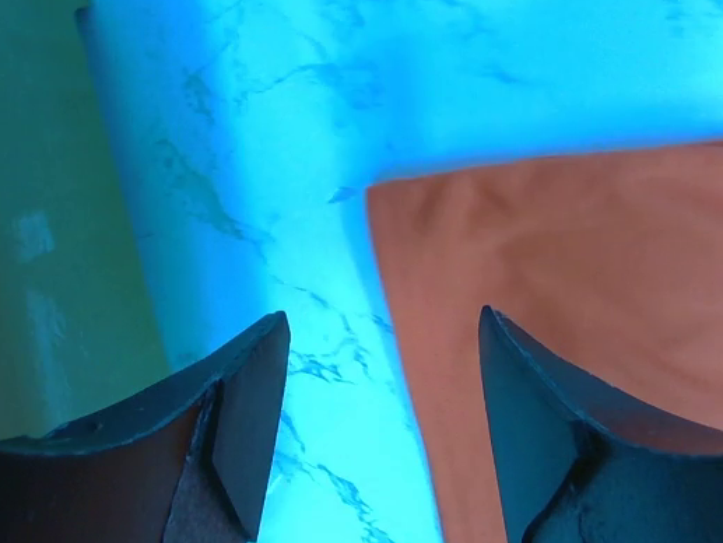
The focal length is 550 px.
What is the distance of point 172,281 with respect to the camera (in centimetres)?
25.4

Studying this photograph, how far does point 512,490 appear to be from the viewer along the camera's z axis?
0.11 metres

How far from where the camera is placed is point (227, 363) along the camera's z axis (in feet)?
0.35

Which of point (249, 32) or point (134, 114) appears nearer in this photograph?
point (249, 32)

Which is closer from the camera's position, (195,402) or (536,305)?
(195,402)

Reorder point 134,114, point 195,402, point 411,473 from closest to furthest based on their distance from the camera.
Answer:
point 195,402 → point 134,114 → point 411,473

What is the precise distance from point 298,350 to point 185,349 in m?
0.06

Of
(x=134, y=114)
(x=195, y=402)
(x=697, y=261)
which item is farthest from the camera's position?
(x=134, y=114)

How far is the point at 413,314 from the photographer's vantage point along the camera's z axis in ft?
0.76

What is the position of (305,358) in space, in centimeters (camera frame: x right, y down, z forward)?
(-2.5, 3.9, 24.9)

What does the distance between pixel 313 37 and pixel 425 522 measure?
22.1cm

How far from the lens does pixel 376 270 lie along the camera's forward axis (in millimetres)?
229

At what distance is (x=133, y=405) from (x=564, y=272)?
0.17m

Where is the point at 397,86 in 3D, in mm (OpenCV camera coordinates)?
(14, -70, 205)

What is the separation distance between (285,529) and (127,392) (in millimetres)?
118

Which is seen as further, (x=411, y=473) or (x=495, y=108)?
(x=411, y=473)

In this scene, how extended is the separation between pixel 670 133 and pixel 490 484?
0.17m

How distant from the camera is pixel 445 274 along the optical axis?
222 mm

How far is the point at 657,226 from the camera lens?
0.20 m

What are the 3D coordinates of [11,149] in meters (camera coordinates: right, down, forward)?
(-0.107, -0.038, 0.170)

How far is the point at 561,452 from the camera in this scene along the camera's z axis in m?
0.08

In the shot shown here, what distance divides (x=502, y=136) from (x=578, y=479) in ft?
0.50

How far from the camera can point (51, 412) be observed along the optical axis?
0.595 ft
